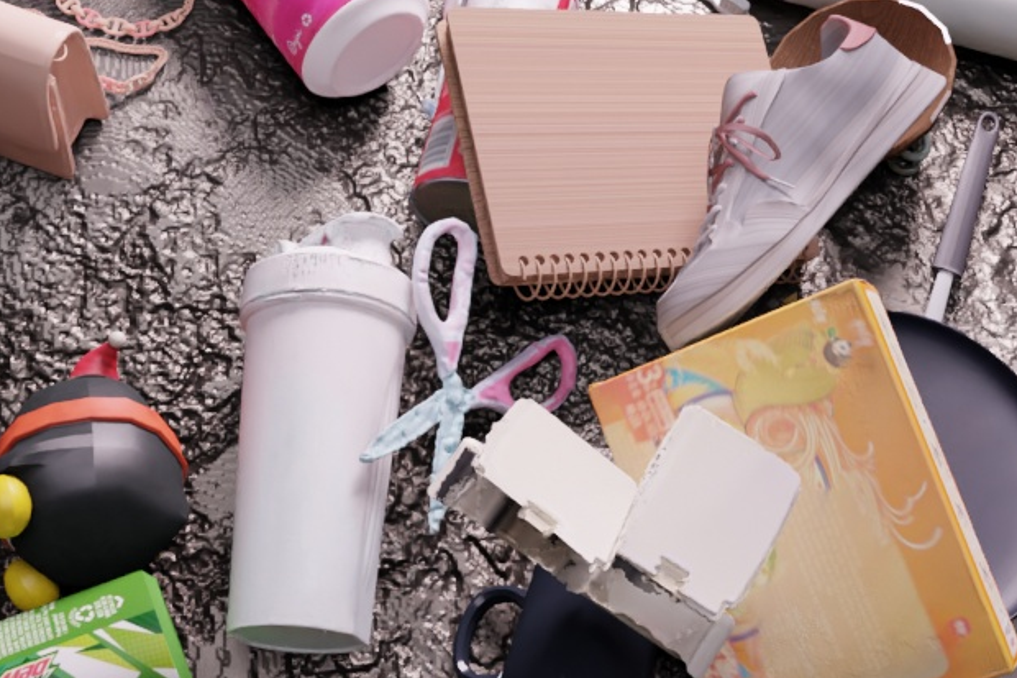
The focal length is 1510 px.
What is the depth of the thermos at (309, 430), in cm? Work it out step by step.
Opposite edges: (332, 219), (312, 652)
Physical size across the line of sight ~ 22.5 cm
Apparent size = sqrt((332 - 312)**2 + (652 - 219)**2) = 433 px
Distance = focal length * physical size / apparent size = 1510 * 22.5 / 433 = 78.5 cm
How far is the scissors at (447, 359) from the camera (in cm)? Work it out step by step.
Opposite edges: (453, 218), (389, 457)
Physical size across the line of sight ~ 13.0 cm
Apparent size = sqrt((453 - 389)**2 + (457 - 218)**2) = 247 px
Distance = focal length * physical size / apparent size = 1510 * 13.0 / 247 = 79.5 cm
